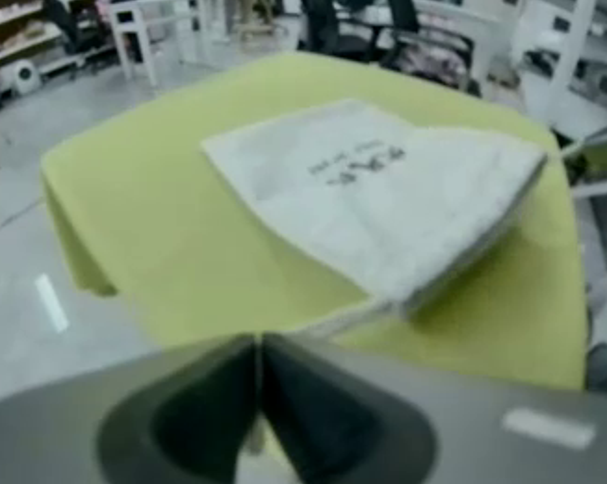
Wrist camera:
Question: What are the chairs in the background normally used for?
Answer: Chairs are normally used for sitting on.

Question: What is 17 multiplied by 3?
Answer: 17 multiplied by 3 is 51.

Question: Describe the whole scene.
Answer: A pale cloth bag with dark printing lies on a table covered with a yellow-green cloth. Dark gripper fingers show at the bottom edge, and chairs and cluttered furniture stand in the room behind.

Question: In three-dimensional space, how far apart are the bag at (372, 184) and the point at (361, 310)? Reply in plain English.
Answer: The distance separating the bag at (372, 184) and the point at (361, 310) is roughly 13.0 centimeters.

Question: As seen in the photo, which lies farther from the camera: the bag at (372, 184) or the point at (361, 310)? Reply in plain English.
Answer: Between the bag at (372, 184) and the point at (361, 310), the one lying at greater depth is the bag.

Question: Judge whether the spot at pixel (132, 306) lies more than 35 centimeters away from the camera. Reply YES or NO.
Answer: NO

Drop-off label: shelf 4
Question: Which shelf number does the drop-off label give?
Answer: The label gives shelf 4.

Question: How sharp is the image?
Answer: Soft and somewhat blurry.

